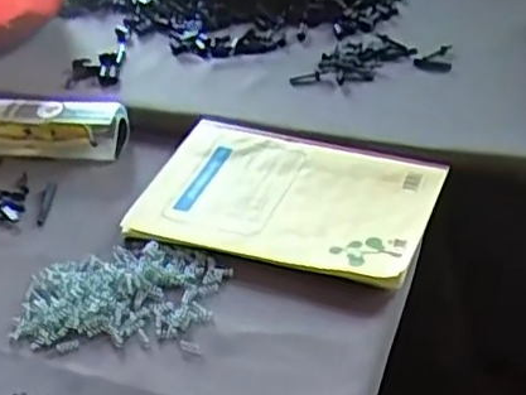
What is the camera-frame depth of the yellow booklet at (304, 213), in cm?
55.1
